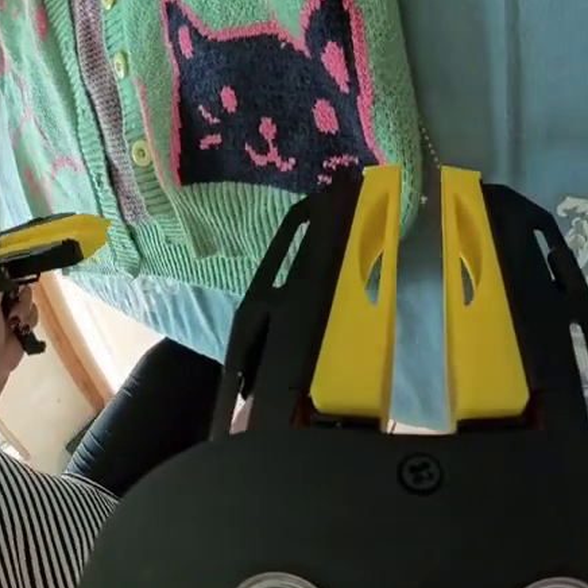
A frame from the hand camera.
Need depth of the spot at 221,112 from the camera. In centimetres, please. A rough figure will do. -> 32 cm.
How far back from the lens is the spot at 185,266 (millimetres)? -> 494 mm.
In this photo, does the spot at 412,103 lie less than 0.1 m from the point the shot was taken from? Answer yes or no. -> No.
